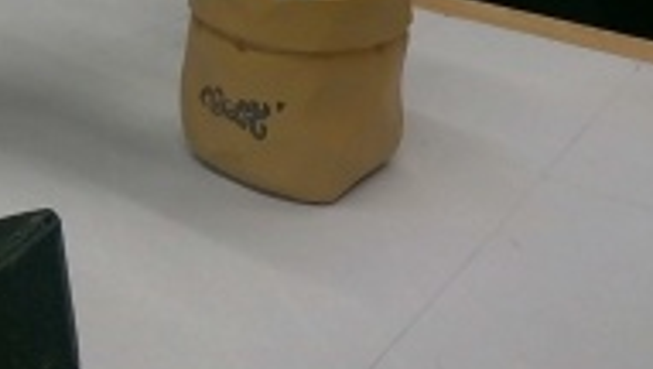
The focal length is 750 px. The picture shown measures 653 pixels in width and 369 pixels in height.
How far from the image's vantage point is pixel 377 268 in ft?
0.78

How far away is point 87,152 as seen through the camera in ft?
0.99

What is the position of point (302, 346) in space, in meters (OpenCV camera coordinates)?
(-0.006, 0.045, 0.206)

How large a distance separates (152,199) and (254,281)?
0.202 ft

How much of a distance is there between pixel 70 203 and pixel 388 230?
0.371 ft

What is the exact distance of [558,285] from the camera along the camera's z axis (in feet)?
0.75

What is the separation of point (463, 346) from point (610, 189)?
11.1cm

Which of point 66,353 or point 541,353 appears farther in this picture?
point 541,353

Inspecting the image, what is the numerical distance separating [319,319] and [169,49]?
0.742 ft

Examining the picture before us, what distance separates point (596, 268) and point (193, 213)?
0.454 ft

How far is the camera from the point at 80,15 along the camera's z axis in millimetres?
438

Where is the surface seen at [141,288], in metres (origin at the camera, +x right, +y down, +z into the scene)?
(-0.056, 0.032, 0.228)

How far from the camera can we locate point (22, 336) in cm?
7.6

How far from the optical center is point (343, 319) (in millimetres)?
216

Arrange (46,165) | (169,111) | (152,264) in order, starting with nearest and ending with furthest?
(152,264) → (46,165) → (169,111)

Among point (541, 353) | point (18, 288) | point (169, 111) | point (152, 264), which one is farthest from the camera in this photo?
point (169, 111)

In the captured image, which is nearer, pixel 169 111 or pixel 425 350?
pixel 425 350

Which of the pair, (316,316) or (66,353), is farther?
(316,316)

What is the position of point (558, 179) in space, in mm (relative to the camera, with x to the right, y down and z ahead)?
(91, -2, 286)

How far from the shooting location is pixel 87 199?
0.27 m

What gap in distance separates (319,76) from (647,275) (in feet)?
0.41

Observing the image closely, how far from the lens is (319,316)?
21.8cm

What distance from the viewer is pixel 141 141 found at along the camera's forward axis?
310mm
